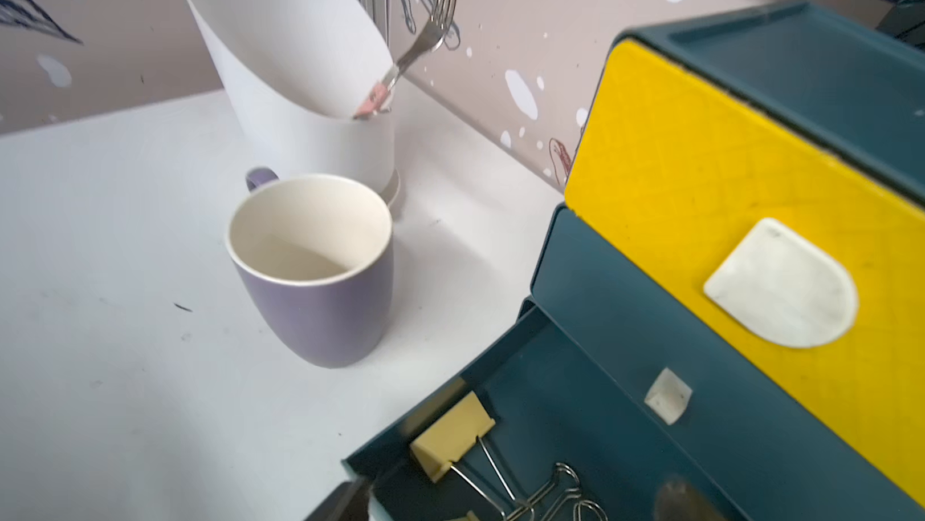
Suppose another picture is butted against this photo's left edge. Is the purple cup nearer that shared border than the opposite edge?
yes
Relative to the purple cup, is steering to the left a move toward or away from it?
toward
